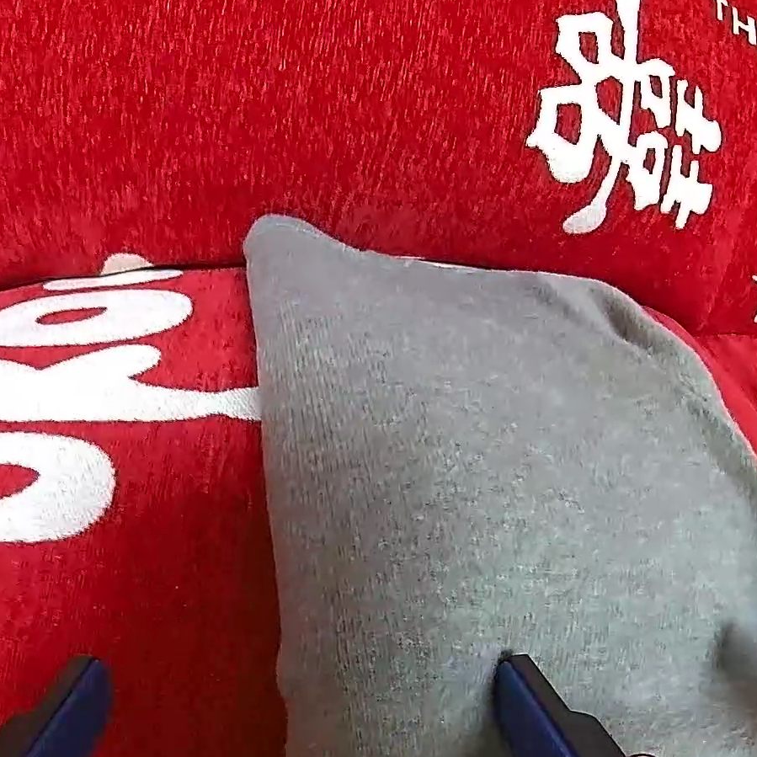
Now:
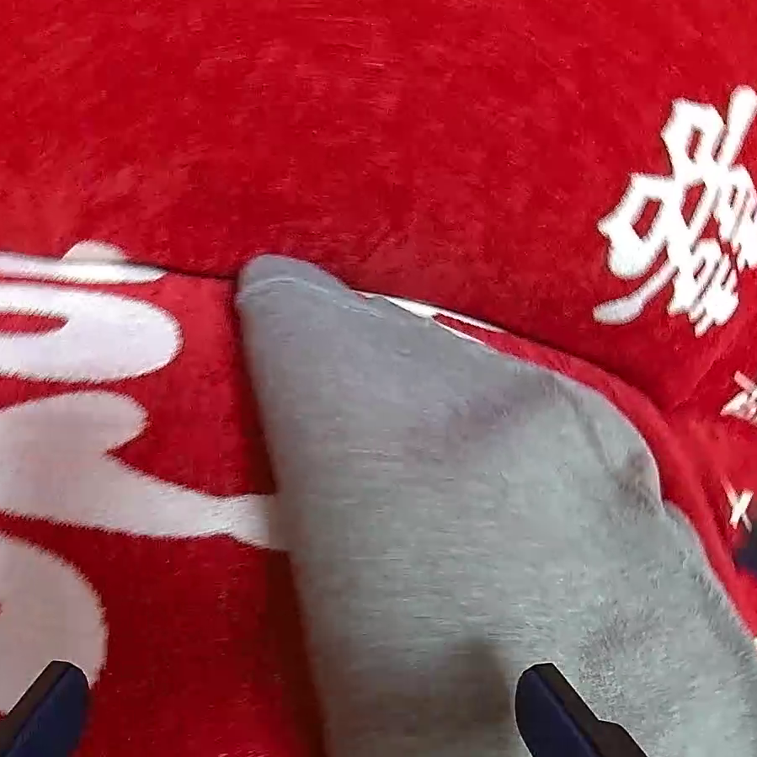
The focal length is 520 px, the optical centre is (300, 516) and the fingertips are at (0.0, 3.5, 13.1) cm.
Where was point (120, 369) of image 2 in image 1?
[145, 329]
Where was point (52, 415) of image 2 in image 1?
[91, 363]
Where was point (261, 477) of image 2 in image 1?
[249, 376]
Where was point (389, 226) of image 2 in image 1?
[342, 189]
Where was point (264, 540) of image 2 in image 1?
[248, 415]
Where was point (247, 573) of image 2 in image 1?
[232, 438]
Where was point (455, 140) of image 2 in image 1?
[366, 104]
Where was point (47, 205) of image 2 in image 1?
[80, 226]
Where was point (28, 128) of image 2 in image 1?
[52, 171]
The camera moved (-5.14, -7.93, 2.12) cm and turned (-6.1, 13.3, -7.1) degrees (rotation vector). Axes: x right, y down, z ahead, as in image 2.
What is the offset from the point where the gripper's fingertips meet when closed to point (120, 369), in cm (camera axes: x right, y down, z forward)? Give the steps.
Same point in image 1: (145, 329)
Lens distortion: too large to triangulate
Depth ~ 20.3 cm
Right of the camera ~ -7.6 cm
Down from the camera ~ -6.2 cm
Offset = (right, down, depth) - fingertips = (-7.6, -6.2, 20.3) - (0.0, 3.5, 13.1) = (-7.6, -9.7, 7.2) cm
Would closing now pinch that exact spot? no
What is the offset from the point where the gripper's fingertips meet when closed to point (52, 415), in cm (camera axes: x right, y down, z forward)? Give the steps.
Same point in image 1: (91, 363)
Lens distortion: too large to triangulate
Depth ~ 18.1 cm
Right of the camera ~ -9.5 cm
Down from the camera ~ -3.9 cm
Offset = (right, down, depth) - fingertips = (-9.5, -3.9, 18.1) - (0.0, 3.5, 13.1) = (-9.5, -7.4, 5.0) cm
Would closing now pinch that exact spot? no
